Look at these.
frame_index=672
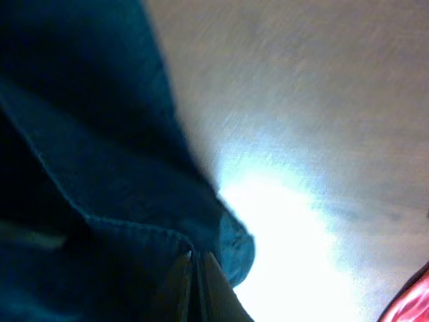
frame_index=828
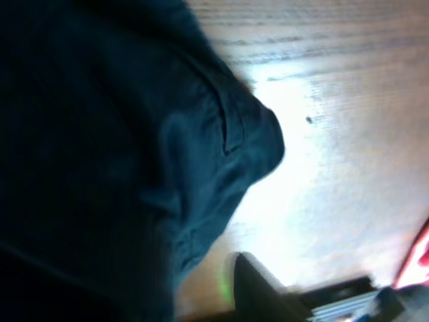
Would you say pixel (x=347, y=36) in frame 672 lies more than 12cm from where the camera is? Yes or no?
yes

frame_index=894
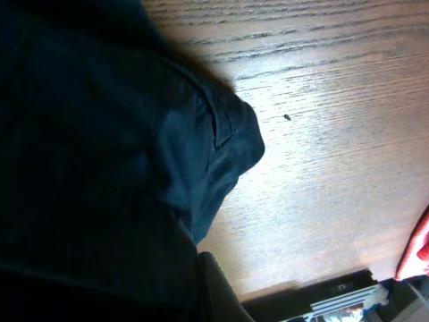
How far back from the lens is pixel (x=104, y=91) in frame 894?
12.4cm

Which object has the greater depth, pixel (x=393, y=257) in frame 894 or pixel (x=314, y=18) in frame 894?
pixel (x=393, y=257) in frame 894

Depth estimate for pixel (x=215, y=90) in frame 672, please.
21.7cm

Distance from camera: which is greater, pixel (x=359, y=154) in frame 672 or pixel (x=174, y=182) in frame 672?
pixel (x=359, y=154) in frame 672

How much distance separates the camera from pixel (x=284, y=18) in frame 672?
20.9cm

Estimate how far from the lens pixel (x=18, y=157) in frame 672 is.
20.3cm

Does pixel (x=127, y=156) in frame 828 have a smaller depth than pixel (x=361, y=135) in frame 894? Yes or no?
yes

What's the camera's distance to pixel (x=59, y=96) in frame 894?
12.2cm

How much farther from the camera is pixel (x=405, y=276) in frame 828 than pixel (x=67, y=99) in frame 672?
23.9cm

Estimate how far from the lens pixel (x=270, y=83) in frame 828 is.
16.0cm

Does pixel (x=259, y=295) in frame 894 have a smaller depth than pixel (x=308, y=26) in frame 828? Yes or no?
no

